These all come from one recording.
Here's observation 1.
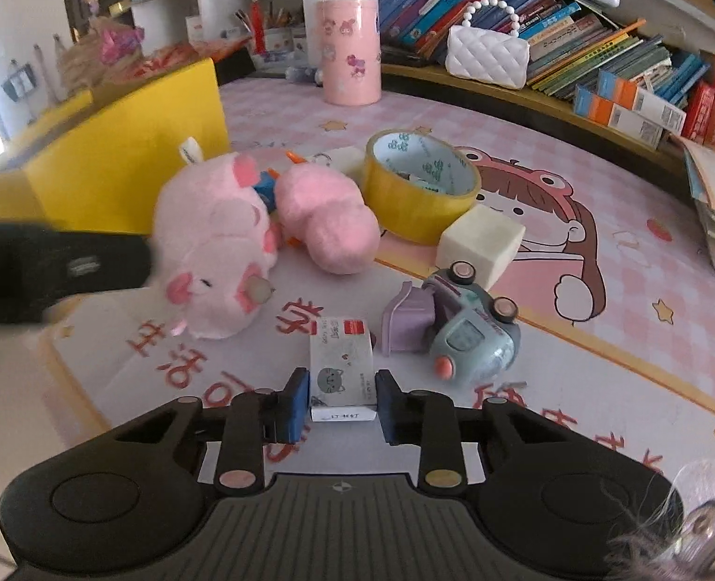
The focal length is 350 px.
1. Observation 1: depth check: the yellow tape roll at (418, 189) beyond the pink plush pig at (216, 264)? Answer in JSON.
{"answer": true}
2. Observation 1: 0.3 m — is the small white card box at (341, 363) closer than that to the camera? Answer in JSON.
{"answer": true}
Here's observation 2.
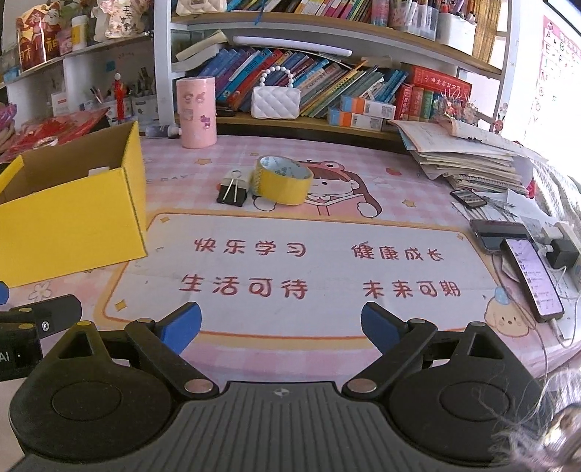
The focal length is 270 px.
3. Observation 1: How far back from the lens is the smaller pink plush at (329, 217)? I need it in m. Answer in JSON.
{"answer_m": 0.197}
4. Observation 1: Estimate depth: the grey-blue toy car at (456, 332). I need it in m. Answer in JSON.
{"answer_m": 0.156}
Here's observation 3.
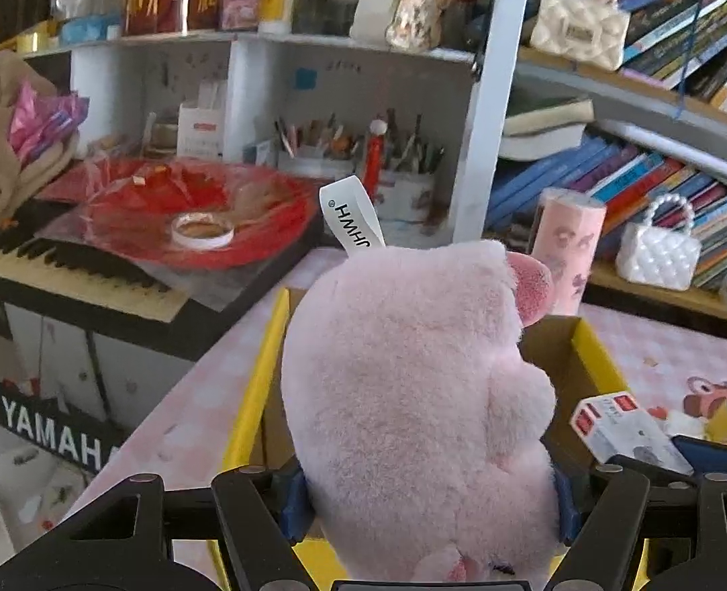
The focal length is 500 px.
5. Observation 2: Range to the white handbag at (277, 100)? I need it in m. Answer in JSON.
{"answer_m": 0.650}
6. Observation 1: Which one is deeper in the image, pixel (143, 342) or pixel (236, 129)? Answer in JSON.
{"answer": "pixel (236, 129)"}
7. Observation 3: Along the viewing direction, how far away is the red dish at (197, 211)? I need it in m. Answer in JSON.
{"answer_m": 0.651}
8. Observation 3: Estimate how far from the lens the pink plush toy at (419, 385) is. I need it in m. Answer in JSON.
{"answer_m": 0.104}
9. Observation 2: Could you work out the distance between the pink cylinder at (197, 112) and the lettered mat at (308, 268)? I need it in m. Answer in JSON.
{"answer_m": 0.440}
